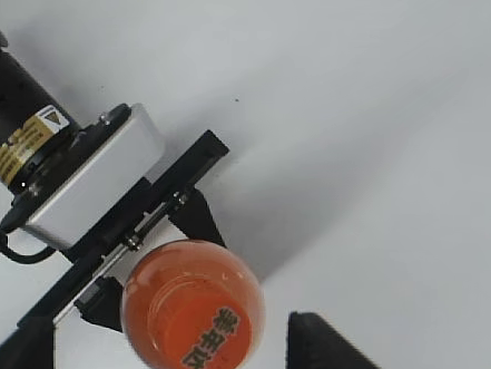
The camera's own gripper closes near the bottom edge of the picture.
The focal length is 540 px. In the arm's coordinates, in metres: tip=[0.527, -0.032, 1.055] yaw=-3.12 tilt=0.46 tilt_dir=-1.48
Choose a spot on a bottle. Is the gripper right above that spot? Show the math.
Bottle: pixel (193, 299)
Spot straight below the gripper: (177, 330)
Gap right in the picture ~ 0.005 m
Gap up in the picture ~ 0.010 m
Picture right, in the arm's axes = (cos(yaw), sin(yaw)) = (cos(-3.12), sin(-3.12)) = (-1.000, -0.022)
Picture up, in the arm's axes = (-sin(yaw), cos(yaw)) = (0.022, -1.000)
Move = gap right * picture right + gap up * picture up = 0.005 * (-1.000, -0.022) + 0.010 * (0.022, -1.000) = (-0.005, -0.010) m
Target = tip + move = (0.527, -0.032) + (-0.005, -0.010) = (0.522, -0.042) m
Distance to move = sqrt((-0.005)**2 + (-0.010)**2) = 0.011 m
Lined up (within 0.02 m)? 0.011 < 0.02, so yes
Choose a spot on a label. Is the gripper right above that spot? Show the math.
Label: pixel (47, 123)
Spot straight below the gripper: (177, 330)
Gap right in the picture ~ -0.071 m
Gap up in the picture ~ 0.097 m
Picture right, in the arm's axes = (cos(yaw), sin(yaw)) = (cos(-3.12), sin(-3.12)) = (-1.000, -0.022)
Picture up, in the arm's axes = (-sin(yaw), cos(yaw)) = (0.022, -1.000)
Move = gap right * picture right + gap up * picture up = -0.071 * (-1.000, -0.022) + 0.097 * (0.022, -1.000) = (0.073, -0.095) m
Target = tip + move = (0.527, -0.032) + (0.073, -0.095) = (0.600, -0.127) m
Distance to move = sqrt(0.073**2 + (-0.095)**2) = 0.120 m
Lined up (within 0.02 m)? 0.120 >= 0.02, so no
